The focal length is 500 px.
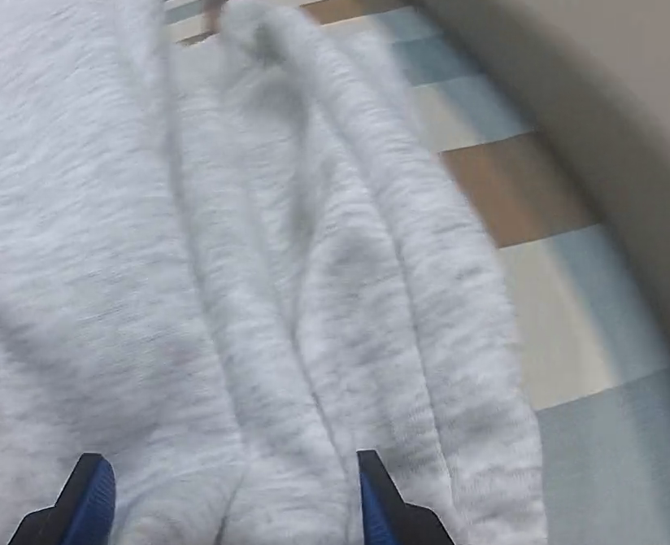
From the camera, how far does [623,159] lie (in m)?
0.173

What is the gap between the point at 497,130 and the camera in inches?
9.14

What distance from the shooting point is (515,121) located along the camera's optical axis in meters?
0.236

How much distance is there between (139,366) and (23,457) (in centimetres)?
3.7

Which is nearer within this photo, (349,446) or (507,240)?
(349,446)

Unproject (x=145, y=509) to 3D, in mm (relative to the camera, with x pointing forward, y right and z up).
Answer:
(94, -40, -51)

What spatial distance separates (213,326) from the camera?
12.7 centimetres

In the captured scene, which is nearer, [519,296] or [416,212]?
[416,212]

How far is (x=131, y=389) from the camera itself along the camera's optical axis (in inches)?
4.33

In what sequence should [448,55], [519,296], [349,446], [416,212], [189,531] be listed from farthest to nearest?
[448,55] → [519,296] → [416,212] → [349,446] → [189,531]

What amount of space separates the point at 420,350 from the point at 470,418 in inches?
0.83

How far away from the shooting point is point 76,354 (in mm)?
108

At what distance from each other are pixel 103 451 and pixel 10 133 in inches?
4.52

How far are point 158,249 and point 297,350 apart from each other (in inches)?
1.78

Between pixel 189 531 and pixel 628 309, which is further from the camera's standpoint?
pixel 628 309

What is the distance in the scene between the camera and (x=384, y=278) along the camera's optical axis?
0.135 metres

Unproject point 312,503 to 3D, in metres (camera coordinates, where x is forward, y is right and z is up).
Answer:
(0.100, -0.003, -0.049)

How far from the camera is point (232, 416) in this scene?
11.5cm

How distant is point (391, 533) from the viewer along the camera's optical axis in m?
0.084

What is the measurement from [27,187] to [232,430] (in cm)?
9.6

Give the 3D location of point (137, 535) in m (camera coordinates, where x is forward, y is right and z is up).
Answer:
(0.087, -0.039, -0.054)

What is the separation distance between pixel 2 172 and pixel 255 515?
0.129 m

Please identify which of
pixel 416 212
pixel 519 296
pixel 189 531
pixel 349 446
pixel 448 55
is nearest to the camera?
pixel 189 531
